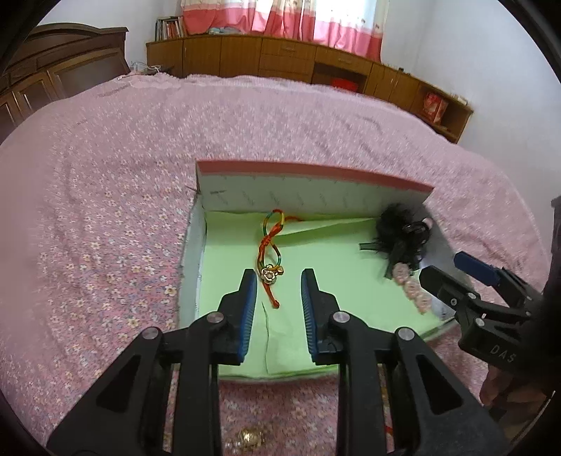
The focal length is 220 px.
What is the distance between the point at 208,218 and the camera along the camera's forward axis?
22.2cm

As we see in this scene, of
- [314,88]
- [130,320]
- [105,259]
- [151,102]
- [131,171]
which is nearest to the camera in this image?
[130,320]

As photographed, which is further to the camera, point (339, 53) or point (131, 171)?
point (339, 53)

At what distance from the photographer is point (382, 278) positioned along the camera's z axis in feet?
0.698

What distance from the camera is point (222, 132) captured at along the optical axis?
356 millimetres

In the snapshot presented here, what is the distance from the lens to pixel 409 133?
1.550 ft

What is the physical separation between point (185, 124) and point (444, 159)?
1.925 feet

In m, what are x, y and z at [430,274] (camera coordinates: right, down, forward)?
(0.112, 0.036, 0.126)

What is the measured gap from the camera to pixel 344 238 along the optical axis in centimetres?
24.3

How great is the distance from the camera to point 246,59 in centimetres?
154.1

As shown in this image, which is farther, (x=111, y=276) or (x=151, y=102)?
(x=151, y=102)

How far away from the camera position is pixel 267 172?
18.8cm

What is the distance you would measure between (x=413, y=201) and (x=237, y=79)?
3.310ft

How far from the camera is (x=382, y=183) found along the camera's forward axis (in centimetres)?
20.8

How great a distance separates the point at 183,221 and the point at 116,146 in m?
0.254

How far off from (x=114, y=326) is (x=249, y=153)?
0.958ft

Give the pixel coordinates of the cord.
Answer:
(268,246)

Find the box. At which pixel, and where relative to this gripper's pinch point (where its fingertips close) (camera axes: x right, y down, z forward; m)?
(316,175), offset (0.036, -0.080, 0.066)

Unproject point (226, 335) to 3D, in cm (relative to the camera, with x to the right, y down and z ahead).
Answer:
(-1.9, 4.2, 7.2)
